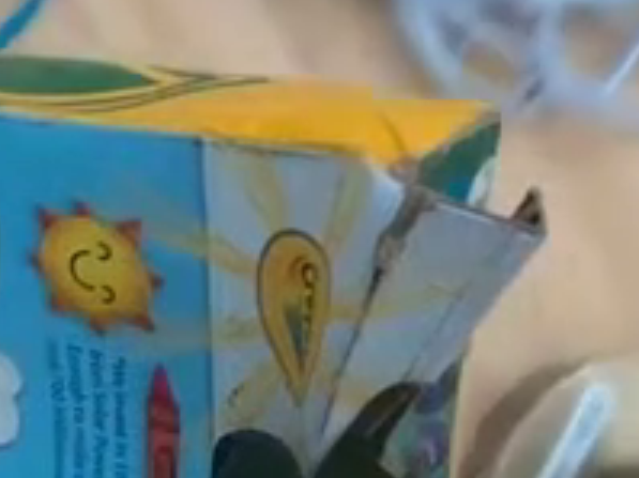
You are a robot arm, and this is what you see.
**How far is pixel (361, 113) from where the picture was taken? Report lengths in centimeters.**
Estimated at 9.9cm.

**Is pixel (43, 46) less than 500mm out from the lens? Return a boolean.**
True

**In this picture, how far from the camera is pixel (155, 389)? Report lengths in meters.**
0.101m from the camera.

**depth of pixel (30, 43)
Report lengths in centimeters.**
Depth: 27.4cm.

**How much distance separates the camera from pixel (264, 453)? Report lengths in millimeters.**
98mm, roughly.

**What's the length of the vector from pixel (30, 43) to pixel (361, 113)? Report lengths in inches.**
roughly 7.7in

